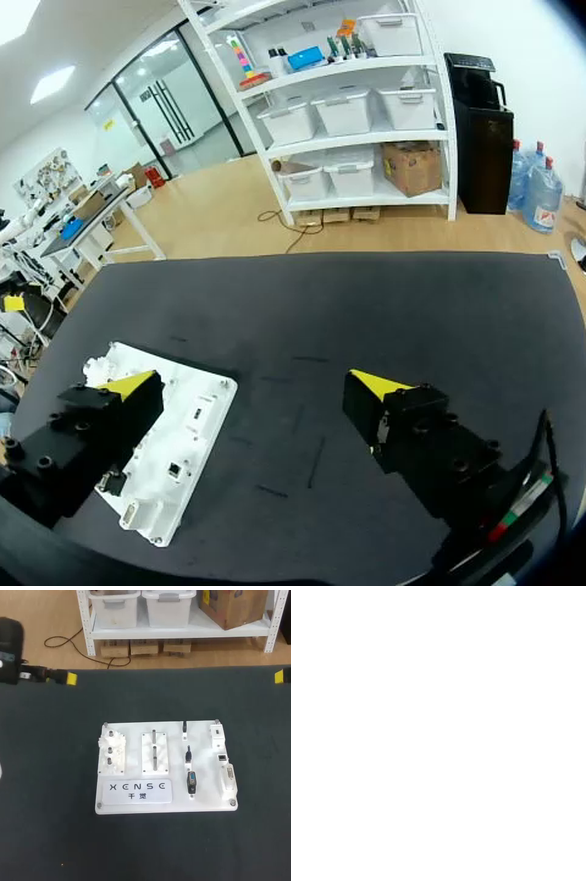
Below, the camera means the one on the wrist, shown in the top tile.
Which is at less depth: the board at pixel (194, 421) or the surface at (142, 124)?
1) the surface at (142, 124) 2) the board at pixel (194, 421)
2) the board at pixel (194, 421)
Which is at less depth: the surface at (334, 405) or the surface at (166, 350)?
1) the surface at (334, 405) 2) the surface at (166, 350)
1) the surface at (334, 405)
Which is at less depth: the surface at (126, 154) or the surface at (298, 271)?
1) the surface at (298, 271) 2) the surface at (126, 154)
1) the surface at (298, 271)
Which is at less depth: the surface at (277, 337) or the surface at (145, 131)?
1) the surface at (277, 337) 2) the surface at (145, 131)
1) the surface at (277, 337)
